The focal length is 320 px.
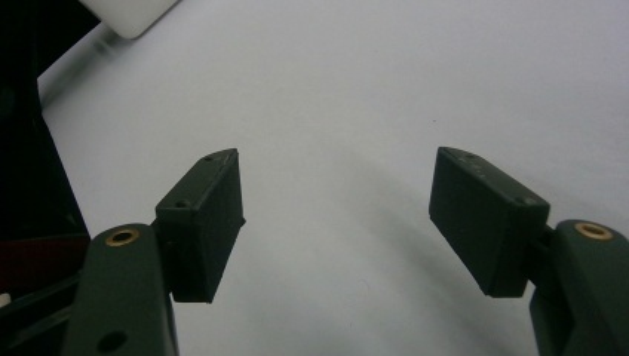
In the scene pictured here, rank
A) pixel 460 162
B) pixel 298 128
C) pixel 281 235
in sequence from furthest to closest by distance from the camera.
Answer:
pixel 298 128 > pixel 281 235 > pixel 460 162

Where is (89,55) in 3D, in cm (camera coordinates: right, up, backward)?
(-30.0, 16.3, -42.8)

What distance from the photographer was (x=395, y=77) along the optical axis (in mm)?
190

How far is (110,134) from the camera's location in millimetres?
297

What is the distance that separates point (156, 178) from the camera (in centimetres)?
23.4

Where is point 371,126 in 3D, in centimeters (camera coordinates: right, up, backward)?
(3.2, 2.8, -17.9)

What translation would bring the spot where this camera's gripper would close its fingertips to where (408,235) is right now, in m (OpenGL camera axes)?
(0.032, -0.018, -0.027)

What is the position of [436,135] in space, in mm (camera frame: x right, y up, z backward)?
(61, 21, -159)

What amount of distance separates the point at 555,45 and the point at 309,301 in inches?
6.78

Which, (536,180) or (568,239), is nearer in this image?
(568,239)

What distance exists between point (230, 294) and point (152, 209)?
0.097 metres

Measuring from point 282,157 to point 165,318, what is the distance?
0.478 ft

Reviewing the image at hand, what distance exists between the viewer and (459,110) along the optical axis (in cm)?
16.1

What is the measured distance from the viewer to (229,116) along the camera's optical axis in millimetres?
237

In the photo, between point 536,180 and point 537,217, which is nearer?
point 537,217

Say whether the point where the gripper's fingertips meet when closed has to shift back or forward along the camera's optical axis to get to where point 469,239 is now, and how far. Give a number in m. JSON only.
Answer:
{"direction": "back", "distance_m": 0.027}

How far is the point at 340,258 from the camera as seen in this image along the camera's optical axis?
146 mm

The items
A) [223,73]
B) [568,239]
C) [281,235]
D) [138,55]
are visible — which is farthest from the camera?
[138,55]

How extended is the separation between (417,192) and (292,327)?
81mm

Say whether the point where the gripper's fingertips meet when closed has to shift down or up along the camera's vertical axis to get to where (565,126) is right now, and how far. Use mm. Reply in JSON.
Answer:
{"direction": "up", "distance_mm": 28}

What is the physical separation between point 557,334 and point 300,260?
106mm

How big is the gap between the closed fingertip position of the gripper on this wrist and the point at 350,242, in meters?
0.044

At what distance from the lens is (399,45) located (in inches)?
7.99

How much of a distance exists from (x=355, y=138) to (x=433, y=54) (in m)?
0.070

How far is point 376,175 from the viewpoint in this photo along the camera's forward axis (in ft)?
0.530

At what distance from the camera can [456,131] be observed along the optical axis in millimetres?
156

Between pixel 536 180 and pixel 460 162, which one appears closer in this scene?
pixel 460 162
